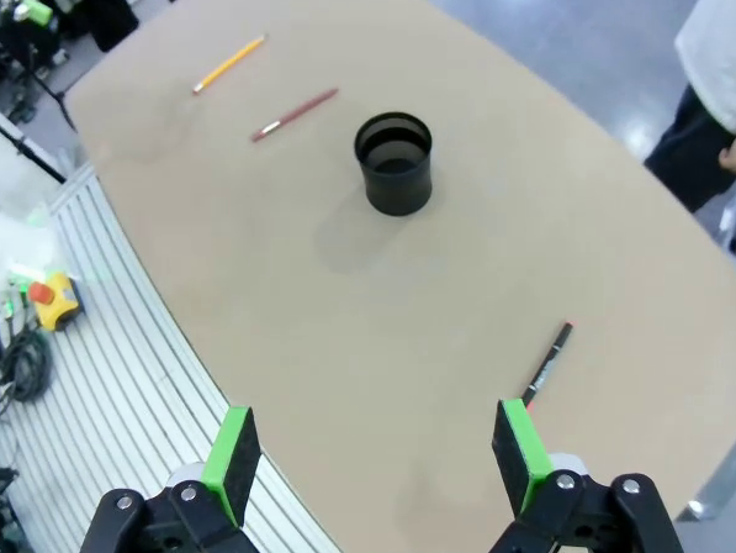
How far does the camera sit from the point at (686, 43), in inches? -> 25.8 inches
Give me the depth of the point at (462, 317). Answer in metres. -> 0.494 metres
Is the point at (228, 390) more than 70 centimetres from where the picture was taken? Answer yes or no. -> no
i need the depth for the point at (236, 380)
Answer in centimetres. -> 50.5 centimetres
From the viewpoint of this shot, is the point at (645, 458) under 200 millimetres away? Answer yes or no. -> no
